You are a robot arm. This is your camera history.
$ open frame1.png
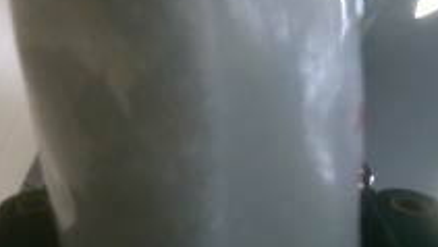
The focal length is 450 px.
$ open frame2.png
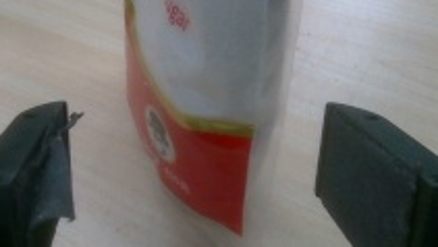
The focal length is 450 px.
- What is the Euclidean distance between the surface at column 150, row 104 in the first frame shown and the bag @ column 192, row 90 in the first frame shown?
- 0.5cm
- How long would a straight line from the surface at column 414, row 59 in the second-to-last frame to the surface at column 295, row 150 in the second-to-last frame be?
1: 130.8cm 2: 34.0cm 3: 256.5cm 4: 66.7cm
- 3
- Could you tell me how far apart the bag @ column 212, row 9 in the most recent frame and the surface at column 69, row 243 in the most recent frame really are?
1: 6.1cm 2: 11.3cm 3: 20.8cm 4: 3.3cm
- 2
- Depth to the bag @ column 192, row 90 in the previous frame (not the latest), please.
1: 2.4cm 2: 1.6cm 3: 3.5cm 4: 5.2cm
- 4
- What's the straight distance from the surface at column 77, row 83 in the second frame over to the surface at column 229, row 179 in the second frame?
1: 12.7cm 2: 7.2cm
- 1
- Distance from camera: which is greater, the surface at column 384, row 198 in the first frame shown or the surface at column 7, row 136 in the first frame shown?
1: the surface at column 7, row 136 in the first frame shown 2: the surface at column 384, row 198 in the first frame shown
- 1
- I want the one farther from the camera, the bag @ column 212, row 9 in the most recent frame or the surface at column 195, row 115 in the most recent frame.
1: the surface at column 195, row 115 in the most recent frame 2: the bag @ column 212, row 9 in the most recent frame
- 1
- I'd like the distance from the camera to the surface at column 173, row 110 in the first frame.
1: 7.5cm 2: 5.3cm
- 2
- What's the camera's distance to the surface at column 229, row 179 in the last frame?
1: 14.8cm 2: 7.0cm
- 1
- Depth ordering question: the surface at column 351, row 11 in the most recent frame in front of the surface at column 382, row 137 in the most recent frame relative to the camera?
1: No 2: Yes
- 1
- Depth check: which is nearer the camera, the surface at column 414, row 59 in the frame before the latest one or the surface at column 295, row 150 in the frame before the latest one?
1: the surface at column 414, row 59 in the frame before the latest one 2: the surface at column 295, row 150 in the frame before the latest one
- 2
